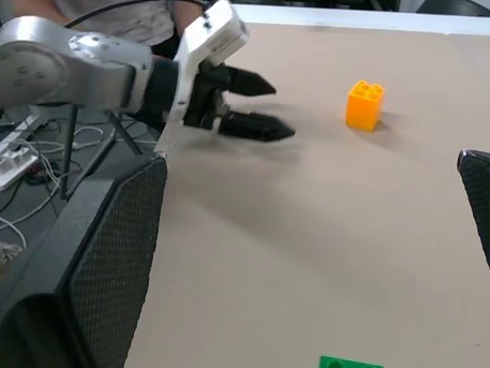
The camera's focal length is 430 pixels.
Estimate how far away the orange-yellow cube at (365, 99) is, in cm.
44.0
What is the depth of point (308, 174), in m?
0.374
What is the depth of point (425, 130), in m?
0.440
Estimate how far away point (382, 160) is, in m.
0.395
